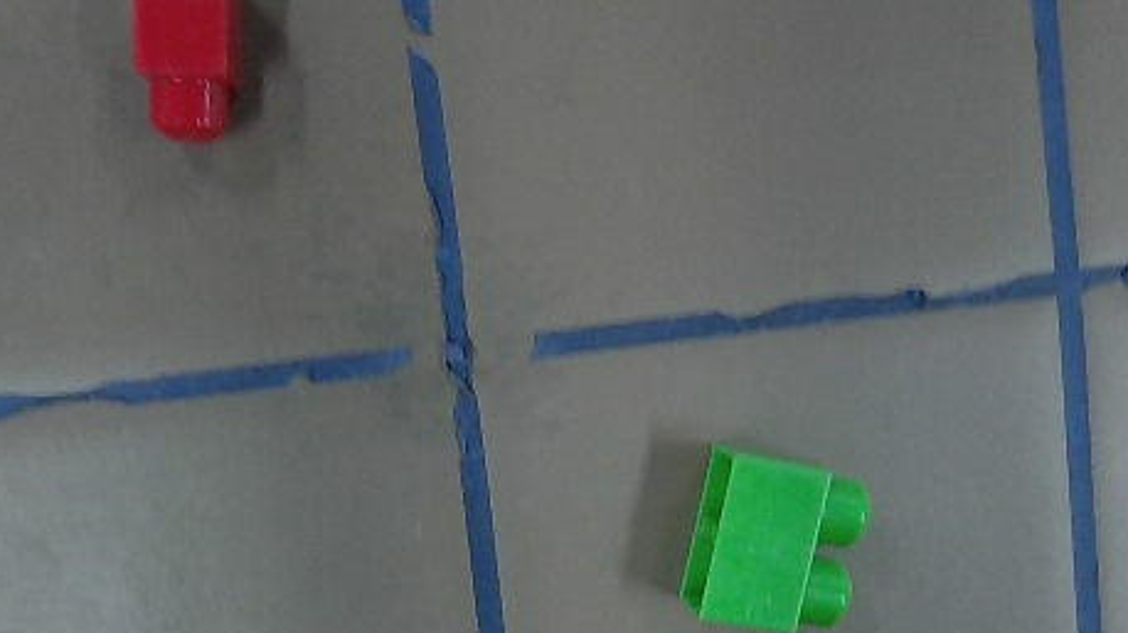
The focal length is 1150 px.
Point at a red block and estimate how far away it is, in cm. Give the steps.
Position in the image: (185, 3)
Endpoints: (136, 52), (240, 52)
Size in pixels = 240 − 136 = 104 px
True size ≈ 3.4 cm
Depth = focal length × true size ÷ size in pixels = 1150 × 3.4 ÷ 104 = 37.6 cm
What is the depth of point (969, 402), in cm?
44.9
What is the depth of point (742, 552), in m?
0.415
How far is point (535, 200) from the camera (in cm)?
42.9
